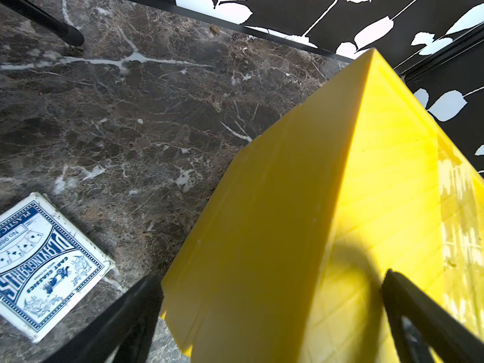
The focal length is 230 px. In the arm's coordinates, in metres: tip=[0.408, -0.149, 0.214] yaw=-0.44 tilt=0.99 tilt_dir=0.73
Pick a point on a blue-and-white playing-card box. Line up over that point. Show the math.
Blue-and-white playing-card box: at (29, 266)
Going straight down, the gripper lands at: (268, 282)
Gap right in the picture ≈ -0.119 m
Gap up in the picture ≈ 0.005 m
Picture right, in the arm's axes = (cos(yaw), sin(yaw)) = (cos(-0.44), sin(-0.44)) = (0.905, -0.426)
Picture up, in the arm's axes = (-sin(yaw), cos(yaw)) = (0.426, 0.905)
Move = gap right × picture right + gap up × picture up = -0.119 × (0.905, -0.426) + 0.005 × (0.426, 0.905) = (-0.106, 0.055) m
Target = tip + move = (0.408, -0.149) + (-0.106, 0.055) = (0.302, -0.094) m
Distance to move = √((-0.106)² + 0.055²) = 0.119 m
Lined up before the move (within 0.02 m)? 0.119 ≥ 0.02, so no
